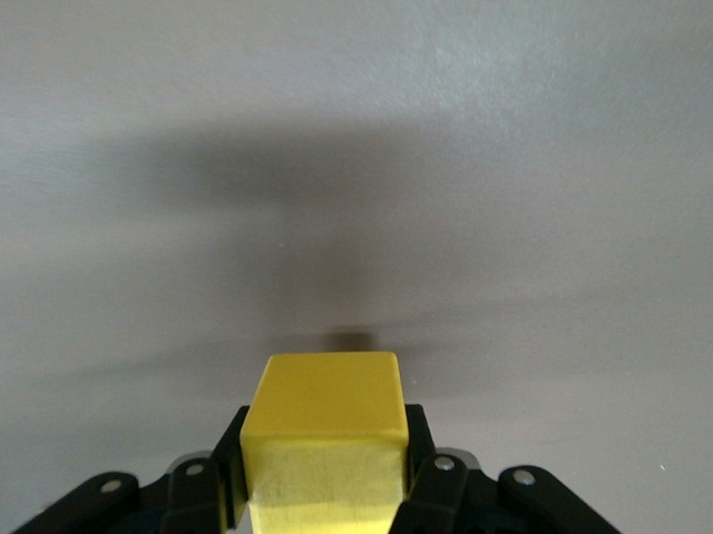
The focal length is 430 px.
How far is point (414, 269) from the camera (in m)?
0.177
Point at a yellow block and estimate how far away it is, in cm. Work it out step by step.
Location: (325, 431)
Edges: (241, 443), (407, 443)
Size in pixels = 407 - 241 = 166 px
True size ≈ 4.7 cm
Depth = focal length × true size / size in pixels = 430 × 4.7 / 166 = 12.2 cm
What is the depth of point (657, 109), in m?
0.156
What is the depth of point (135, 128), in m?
0.162
